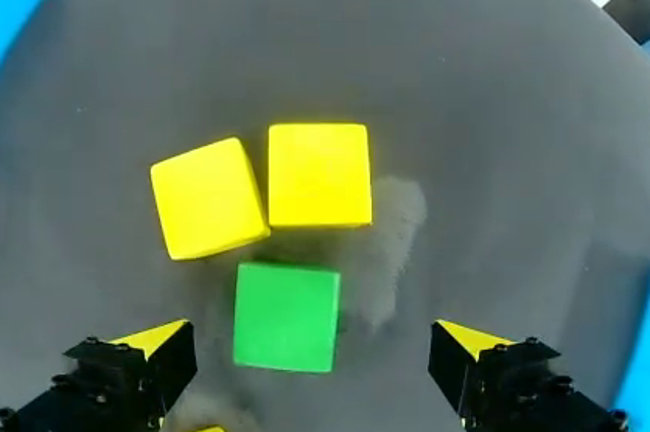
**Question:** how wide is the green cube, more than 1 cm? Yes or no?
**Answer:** Yes

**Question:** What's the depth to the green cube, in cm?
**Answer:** 8.4

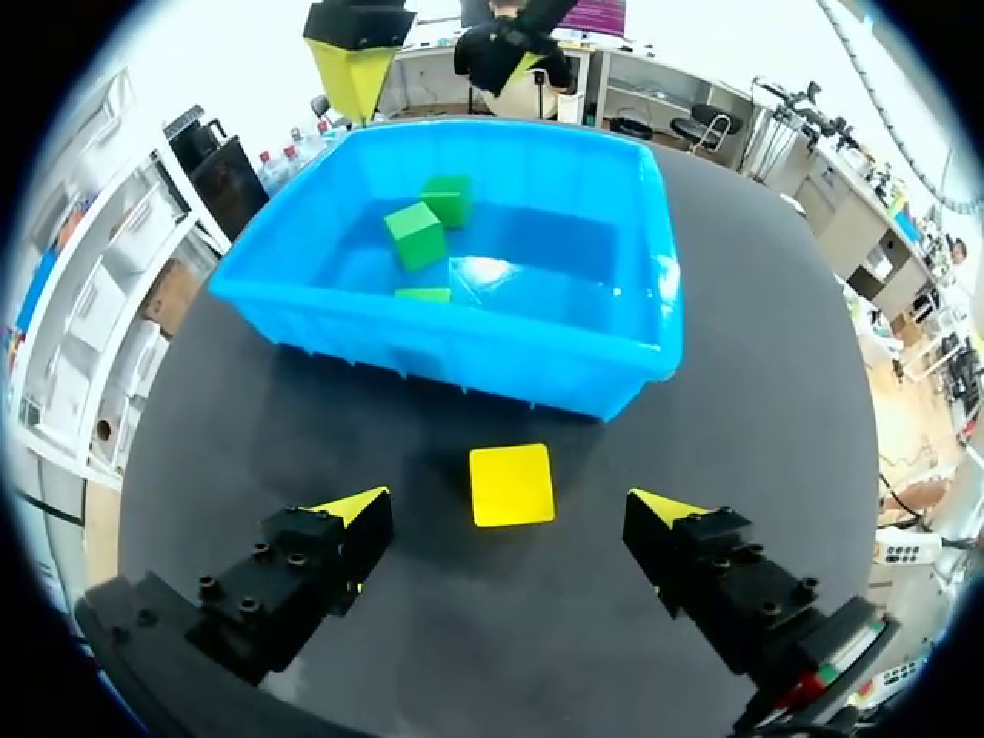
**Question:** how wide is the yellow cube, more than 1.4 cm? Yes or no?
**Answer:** Yes

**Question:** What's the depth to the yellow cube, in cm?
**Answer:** 11.7

